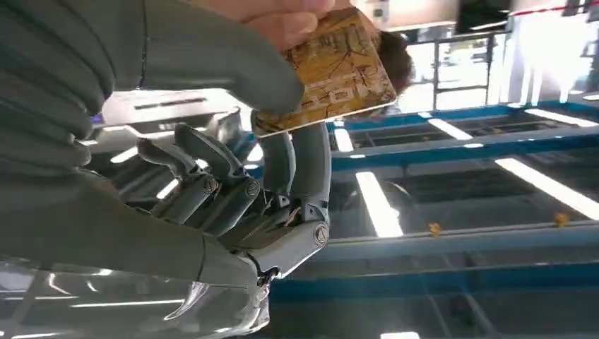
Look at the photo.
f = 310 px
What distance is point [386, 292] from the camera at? 2.27 m
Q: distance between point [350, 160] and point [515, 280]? 2.17 m
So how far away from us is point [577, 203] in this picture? 2.34 m
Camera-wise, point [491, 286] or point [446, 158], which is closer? point [491, 286]
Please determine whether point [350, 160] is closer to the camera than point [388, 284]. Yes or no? no
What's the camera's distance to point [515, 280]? 2.02 m
